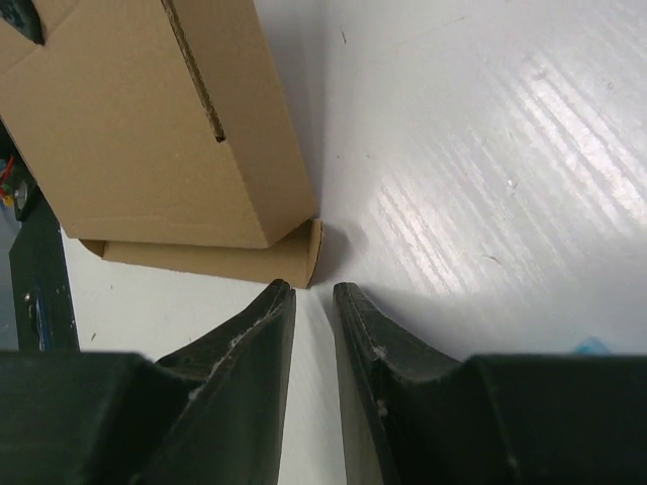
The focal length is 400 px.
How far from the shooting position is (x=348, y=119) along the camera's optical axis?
0.528ft

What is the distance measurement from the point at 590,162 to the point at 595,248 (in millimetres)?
24

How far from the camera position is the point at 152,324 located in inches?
9.74

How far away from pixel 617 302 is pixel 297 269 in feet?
0.358

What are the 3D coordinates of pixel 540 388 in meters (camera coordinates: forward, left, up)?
(0.032, -0.018, -0.012)

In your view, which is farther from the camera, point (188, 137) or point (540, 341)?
point (188, 137)

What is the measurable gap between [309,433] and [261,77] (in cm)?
14.0

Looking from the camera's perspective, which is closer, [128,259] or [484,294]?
[484,294]

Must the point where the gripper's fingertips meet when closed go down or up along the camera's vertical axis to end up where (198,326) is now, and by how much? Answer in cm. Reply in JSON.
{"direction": "down", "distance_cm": 2.9}

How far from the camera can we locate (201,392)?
0.145 feet

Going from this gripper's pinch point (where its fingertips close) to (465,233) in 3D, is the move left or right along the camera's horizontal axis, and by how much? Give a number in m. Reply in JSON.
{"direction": "right", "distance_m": 0.049}

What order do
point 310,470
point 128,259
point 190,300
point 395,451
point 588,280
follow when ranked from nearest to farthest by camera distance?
point 395,451
point 588,280
point 310,470
point 190,300
point 128,259

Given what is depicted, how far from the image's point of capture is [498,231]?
121 mm

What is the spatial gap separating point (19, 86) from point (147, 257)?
0.112 m

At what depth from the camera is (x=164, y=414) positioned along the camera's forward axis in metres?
0.038

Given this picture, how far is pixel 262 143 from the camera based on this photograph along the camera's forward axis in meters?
0.142

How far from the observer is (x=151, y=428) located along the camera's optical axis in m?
0.035

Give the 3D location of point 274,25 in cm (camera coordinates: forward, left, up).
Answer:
(19.3, 2.3, 10.5)

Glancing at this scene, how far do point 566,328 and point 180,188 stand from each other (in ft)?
0.469

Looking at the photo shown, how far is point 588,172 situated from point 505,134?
26 millimetres

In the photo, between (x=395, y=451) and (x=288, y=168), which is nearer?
(x=395, y=451)

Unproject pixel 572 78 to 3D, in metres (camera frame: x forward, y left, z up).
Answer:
(0.112, -0.072, 0.046)

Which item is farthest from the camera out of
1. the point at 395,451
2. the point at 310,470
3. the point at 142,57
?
the point at 310,470

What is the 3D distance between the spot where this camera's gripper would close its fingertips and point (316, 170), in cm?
5.2

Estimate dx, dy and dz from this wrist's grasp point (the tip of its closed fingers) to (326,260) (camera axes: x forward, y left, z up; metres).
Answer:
(0.014, -0.005, 0.010)

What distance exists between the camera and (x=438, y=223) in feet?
0.440

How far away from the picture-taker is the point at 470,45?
0.131 metres
